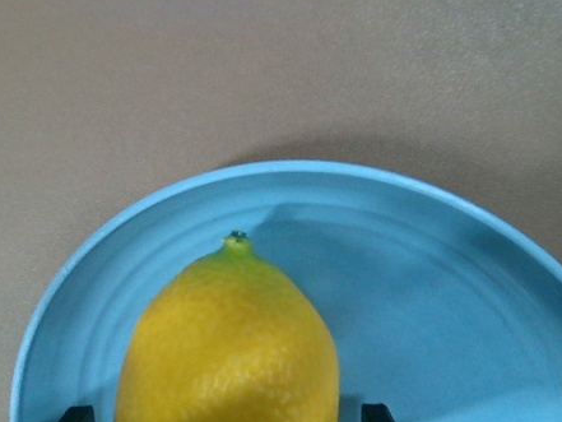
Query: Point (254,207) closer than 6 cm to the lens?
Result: no
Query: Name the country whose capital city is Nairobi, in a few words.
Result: Kenya
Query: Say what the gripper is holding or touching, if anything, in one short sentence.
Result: The black fingertips are on either side of the lemon, but it isn't clear whether they touch it.
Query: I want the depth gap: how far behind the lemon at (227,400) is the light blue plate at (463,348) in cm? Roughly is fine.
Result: 4 cm
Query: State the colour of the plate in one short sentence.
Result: The plate is light blue.
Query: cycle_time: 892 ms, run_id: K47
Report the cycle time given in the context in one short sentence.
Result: The cycle time is 892 ms.
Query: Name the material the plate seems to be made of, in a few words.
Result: Probably plastic
